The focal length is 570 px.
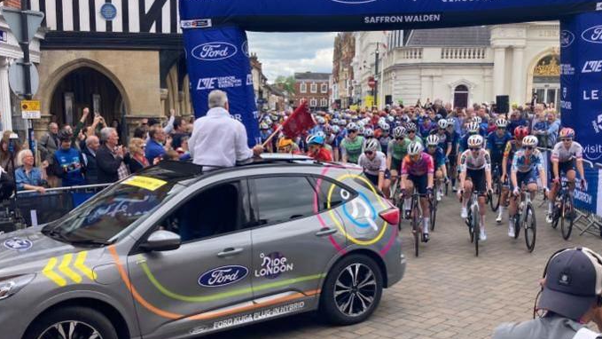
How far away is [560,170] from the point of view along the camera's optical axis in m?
10.2

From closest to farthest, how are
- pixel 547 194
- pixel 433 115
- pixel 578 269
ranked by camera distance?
pixel 578 269 < pixel 547 194 < pixel 433 115

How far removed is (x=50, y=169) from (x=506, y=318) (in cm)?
773

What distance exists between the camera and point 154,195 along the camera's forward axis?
5.36 m

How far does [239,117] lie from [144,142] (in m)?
1.90

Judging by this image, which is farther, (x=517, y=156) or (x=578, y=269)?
(x=517, y=156)

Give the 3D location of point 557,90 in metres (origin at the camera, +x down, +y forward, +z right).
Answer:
(-5.78, 41.72, 18.85)

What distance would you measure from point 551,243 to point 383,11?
5046 mm

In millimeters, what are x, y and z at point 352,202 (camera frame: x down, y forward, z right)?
(363, 6261, 565)

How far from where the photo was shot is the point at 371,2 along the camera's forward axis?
1046cm

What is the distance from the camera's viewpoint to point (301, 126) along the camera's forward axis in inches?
396

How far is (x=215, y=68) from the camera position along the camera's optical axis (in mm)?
11020

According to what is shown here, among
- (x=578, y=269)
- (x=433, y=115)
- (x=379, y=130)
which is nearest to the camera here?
(x=578, y=269)

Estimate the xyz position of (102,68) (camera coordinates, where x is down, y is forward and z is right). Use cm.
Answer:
(-308, 1747, -607)

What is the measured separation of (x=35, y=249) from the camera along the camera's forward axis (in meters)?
4.88

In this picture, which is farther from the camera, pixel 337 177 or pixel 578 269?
pixel 337 177

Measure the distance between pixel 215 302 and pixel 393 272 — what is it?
7.13ft

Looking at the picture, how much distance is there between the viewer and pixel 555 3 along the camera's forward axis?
10.2m

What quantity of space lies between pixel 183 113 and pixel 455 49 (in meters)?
23.8

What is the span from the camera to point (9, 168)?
1046 centimetres

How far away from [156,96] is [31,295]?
45.5ft

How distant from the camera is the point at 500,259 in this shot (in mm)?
8757

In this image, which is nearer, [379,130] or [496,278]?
[496,278]
